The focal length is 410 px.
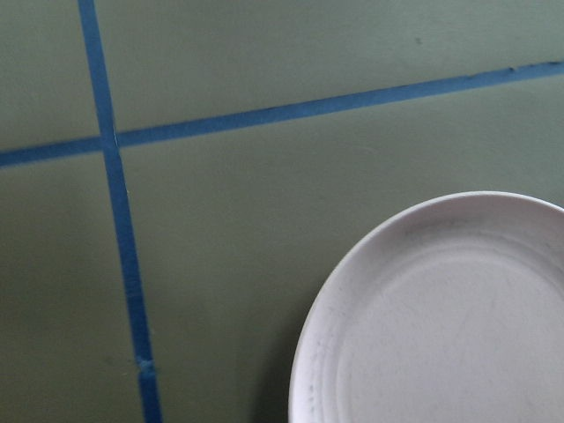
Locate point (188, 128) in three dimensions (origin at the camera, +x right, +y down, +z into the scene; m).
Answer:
(-0.058, -0.053, 0.252)

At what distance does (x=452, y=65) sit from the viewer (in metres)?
0.271

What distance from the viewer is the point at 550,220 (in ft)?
0.796

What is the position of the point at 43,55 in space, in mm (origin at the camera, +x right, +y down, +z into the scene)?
(-145, -97, 248)

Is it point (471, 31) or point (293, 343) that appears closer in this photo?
point (293, 343)

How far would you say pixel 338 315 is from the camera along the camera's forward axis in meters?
0.233

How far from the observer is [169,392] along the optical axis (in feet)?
0.771

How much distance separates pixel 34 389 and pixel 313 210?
18.9 cm

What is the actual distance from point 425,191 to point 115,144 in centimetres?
19.4

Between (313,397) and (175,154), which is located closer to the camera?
(313,397)

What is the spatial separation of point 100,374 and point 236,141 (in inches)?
6.19

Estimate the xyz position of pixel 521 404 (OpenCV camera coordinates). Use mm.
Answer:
(140, 111, 238)

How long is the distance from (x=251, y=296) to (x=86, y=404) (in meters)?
0.110

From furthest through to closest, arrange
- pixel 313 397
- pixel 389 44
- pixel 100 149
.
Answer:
1. pixel 389 44
2. pixel 100 149
3. pixel 313 397

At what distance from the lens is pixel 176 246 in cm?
24.4

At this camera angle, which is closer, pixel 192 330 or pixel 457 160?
pixel 192 330

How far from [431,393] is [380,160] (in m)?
0.142

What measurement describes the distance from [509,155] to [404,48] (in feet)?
0.325

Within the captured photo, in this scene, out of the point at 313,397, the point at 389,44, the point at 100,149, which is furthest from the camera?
the point at 389,44

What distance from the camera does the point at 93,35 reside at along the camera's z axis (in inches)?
9.92

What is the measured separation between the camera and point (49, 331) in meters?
0.233

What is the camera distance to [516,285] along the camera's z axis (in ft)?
0.819

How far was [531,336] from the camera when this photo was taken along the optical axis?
0.245 m
